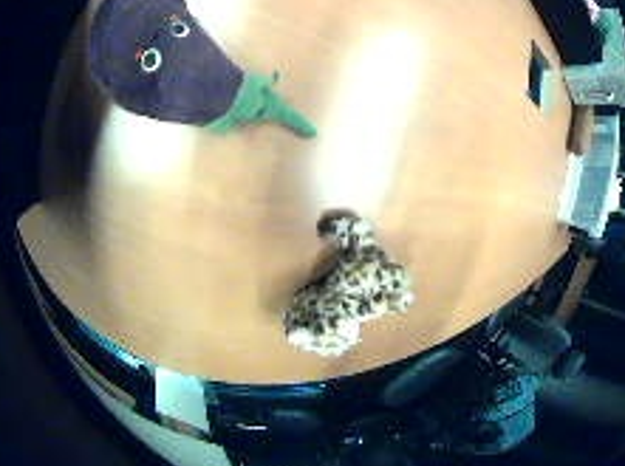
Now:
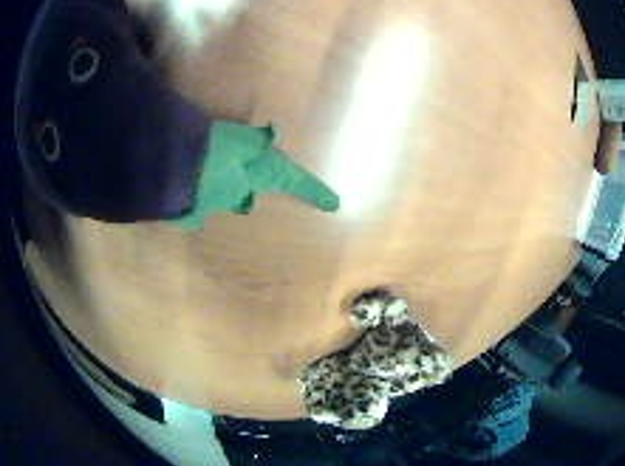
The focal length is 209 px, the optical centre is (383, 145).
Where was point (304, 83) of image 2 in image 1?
[295, 58]
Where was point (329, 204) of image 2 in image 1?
[309, 133]
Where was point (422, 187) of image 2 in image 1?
[381, 136]
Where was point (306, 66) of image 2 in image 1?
[297, 48]
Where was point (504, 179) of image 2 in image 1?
[459, 142]
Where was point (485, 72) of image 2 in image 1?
[430, 54]
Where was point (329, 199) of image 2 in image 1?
[309, 129]
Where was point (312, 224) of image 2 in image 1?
[296, 152]
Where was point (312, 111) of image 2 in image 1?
[300, 75]
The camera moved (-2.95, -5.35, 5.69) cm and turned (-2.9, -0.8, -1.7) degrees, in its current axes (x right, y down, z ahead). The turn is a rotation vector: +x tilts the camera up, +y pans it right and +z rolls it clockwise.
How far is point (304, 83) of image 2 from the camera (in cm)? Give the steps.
Match in image 1: (295, 58)
Lens distortion: too large to triangulate
Estimated depth ~ 11.0 cm
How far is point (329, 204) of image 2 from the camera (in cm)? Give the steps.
Match in image 1: (309, 133)
Lens distortion: small
Without the rotation = (309, 133) rotated by (2.9, 0.8, 1.7) degrees = (312, 120)
Disparity in y = 120 - 204 = -84 px
Pixels from centre = 120 - 145 = -25 px
Depth = (focal length * move down - pixels from centre * move ahead) / disparity = (209 * (-5.35) - (-25) * 5.69) / (-84) = (-1118.15 - (-142.25)) / (-84) = -975.9 / (-84) = 11.6 cm
